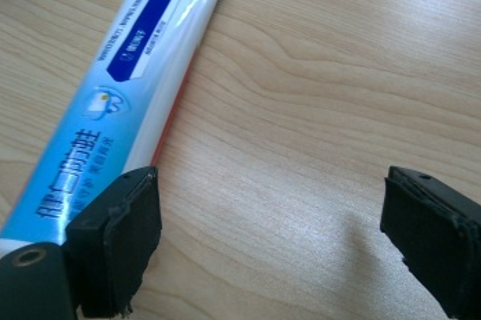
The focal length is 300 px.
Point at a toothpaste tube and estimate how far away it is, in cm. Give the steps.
Pixel: (106, 141)
Edge pixels: (70, 107), (157, 154)
Apparent size = sqrt((157 - 70)^2 + (154 - 107)^2) = 99 px
Actual size ≈ 3.6 cm
Distance = focal length * actual size / apparent size = 300 * 3.6 / 99 = 10.9 cm
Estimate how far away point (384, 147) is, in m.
0.133
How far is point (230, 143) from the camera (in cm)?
13.9
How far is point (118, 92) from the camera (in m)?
0.115
